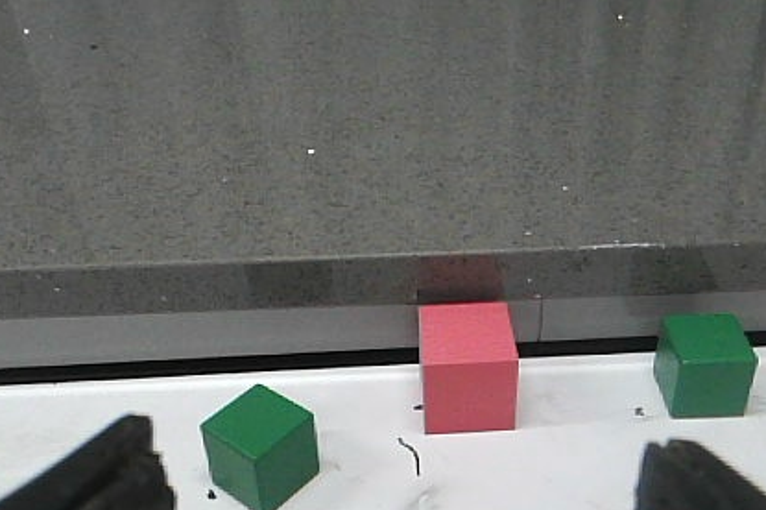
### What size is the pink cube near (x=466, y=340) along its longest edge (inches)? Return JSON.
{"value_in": 3.3}

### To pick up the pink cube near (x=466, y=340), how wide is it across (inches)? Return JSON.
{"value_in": 2.3}

